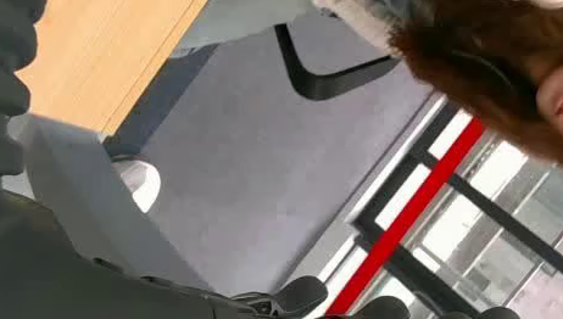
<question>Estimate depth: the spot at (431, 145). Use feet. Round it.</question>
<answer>11 ft.</answer>
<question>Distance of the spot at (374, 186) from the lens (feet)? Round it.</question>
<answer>11 ft.</answer>
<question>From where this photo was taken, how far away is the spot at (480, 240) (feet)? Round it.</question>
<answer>8 ft.</answer>
